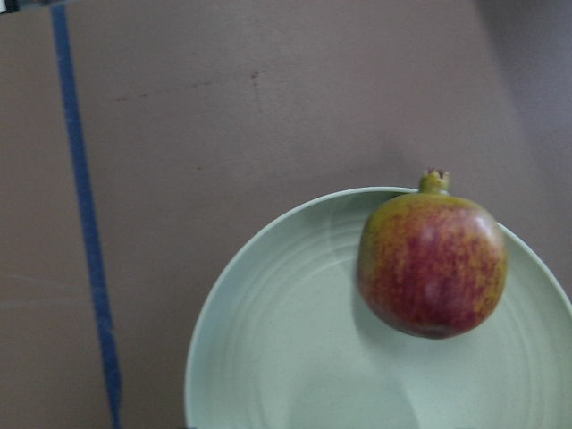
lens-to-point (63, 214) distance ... 10.6 in
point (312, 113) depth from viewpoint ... 11.1 in
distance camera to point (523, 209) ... 10.8 in
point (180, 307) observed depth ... 10.3 in
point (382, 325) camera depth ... 10.1 in
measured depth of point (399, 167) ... 10.9 in
